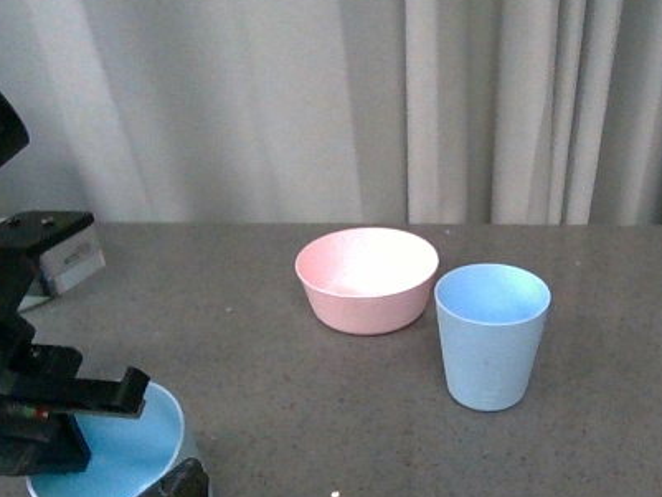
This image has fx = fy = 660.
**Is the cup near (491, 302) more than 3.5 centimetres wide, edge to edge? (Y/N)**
Y

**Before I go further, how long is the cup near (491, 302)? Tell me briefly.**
Somewhere around 10.6 centimetres.

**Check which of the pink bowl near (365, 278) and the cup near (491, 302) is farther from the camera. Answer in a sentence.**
My answer is the pink bowl.

